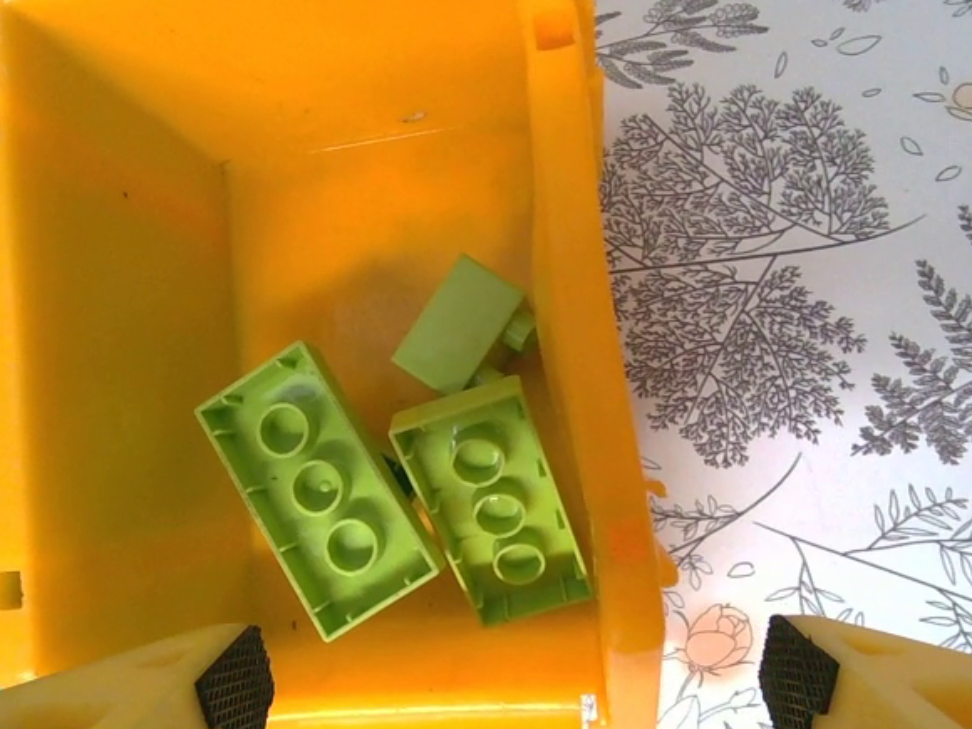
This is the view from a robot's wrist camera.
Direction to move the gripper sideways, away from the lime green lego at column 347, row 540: right.
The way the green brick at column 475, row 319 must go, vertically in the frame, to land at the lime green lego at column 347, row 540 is down.
